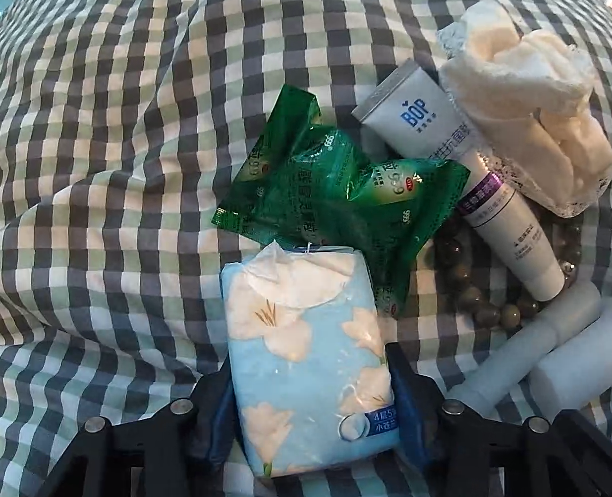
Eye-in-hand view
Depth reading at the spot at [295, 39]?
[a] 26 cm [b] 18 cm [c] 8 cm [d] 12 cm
[d]
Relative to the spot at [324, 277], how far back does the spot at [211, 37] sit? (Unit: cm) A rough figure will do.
3 cm
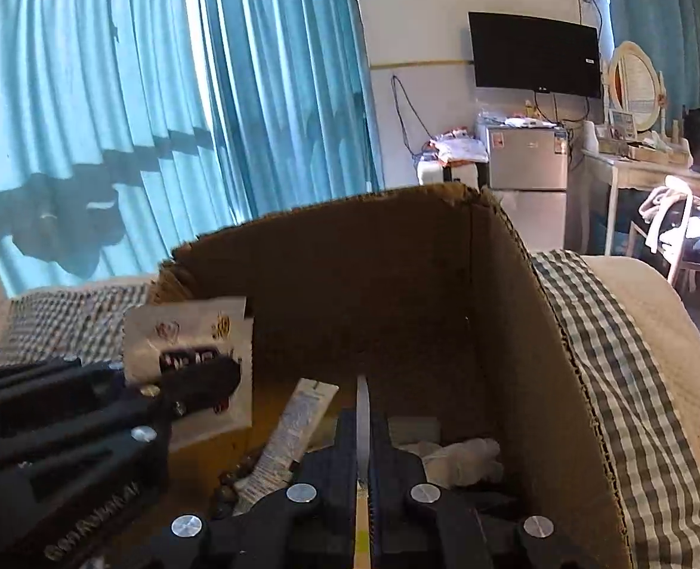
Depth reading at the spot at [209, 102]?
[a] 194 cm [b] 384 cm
[a]
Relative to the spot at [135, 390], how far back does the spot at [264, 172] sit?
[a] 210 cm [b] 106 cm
[a]
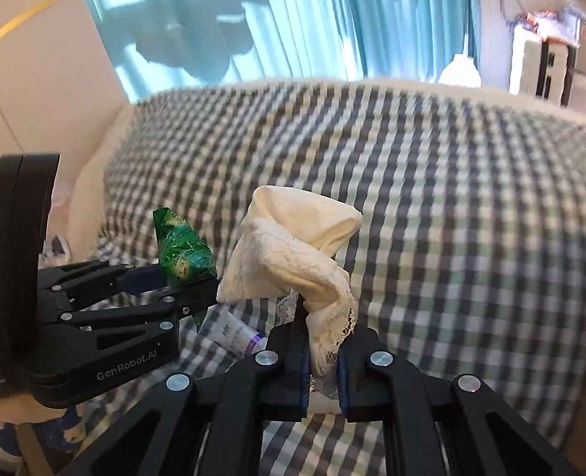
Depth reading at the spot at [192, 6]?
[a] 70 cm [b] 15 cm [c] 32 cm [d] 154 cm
[a]
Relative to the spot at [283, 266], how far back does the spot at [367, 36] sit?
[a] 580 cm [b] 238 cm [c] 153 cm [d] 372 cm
[c]
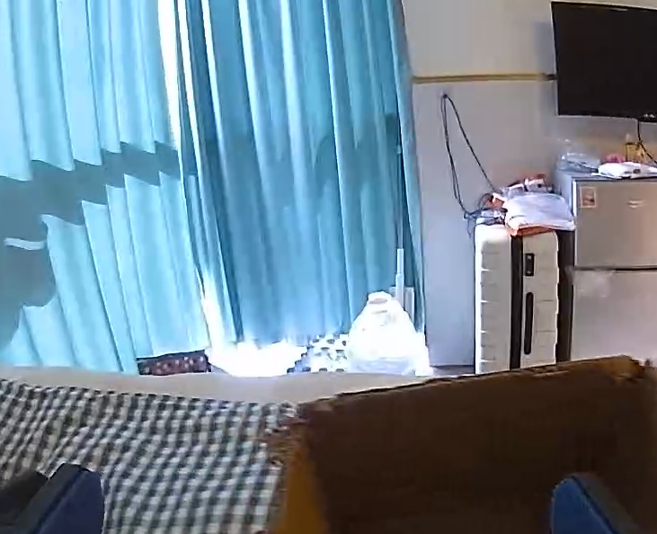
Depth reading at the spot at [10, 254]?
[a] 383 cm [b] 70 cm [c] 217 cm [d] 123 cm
[d]
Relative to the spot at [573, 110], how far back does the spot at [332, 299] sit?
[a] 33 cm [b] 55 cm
[b]
